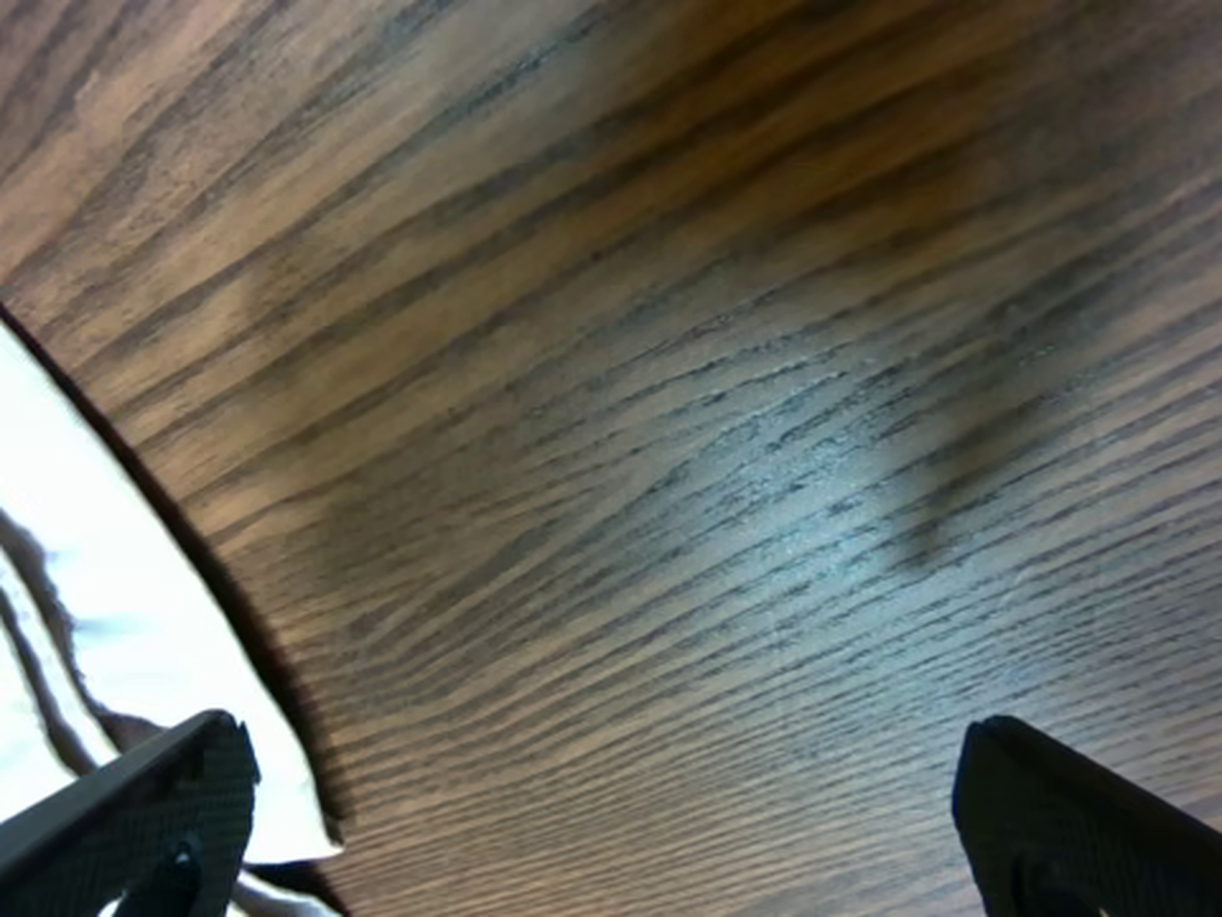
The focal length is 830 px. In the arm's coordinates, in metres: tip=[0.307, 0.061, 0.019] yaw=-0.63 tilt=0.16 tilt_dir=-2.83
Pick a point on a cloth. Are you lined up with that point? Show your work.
Cloth: pixel (14, 625)
Spot straight below the gripper: (622, 590)
Gap right in the image ≈ -0.104 m
Gap up in the image ≈ -0.019 m
Image right, in the arm's axes = (cos(yaw), sin(yaw)) = (cos(-0.63), sin(-0.63)) = (0.808, -0.589)
Image up, in the arm's axes = (-sin(yaw), cos(yaw)) = (0.589, 0.808)
Move = gap right × image right + gap up × image up = -0.104 × (0.808, -0.589) + (-0.019) × (0.589, 0.808) = (-0.095, 0.046) m
Target = tip + move = (0.307, 0.061) + (-0.095, 0.046) = (0.212, 0.107) m
Length of the move = √((-0.095)² + 0.046²) = 0.106 m
Lined up (within 0.02 m)? 0.106 ≥ 0.02, so no
